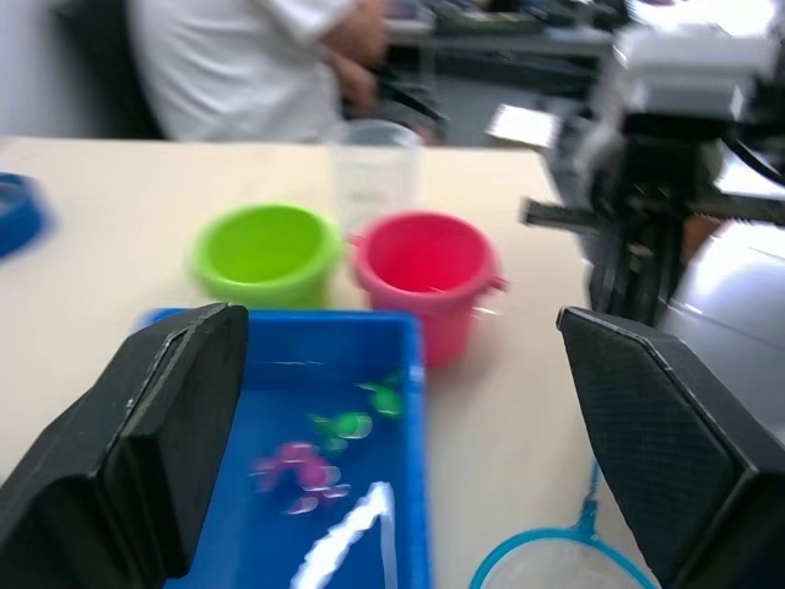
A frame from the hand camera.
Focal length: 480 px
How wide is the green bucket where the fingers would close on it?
0.115 m
